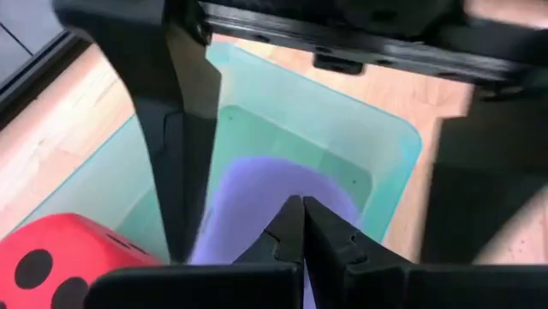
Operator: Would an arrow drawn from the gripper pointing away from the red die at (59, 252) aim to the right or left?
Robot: right
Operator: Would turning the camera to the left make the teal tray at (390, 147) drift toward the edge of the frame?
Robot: yes
